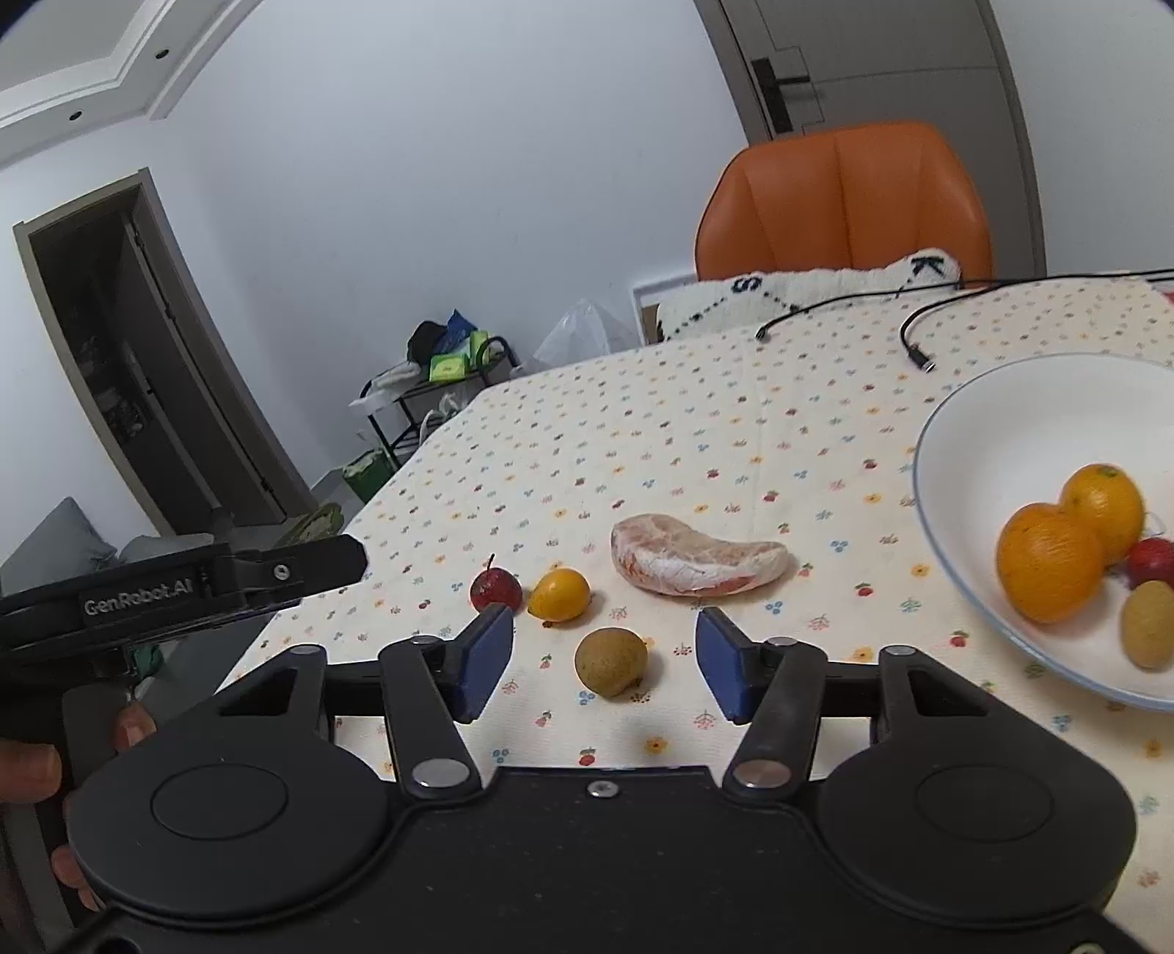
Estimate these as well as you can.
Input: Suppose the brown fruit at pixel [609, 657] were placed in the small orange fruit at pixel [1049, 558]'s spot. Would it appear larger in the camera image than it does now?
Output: Yes
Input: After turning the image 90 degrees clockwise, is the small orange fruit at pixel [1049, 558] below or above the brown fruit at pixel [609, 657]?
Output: Below
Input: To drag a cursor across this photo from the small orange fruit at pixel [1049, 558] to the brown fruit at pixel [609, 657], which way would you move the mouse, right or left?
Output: Left
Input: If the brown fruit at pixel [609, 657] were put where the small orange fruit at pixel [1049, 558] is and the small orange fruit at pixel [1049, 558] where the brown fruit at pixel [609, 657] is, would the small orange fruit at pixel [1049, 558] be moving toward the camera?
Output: No
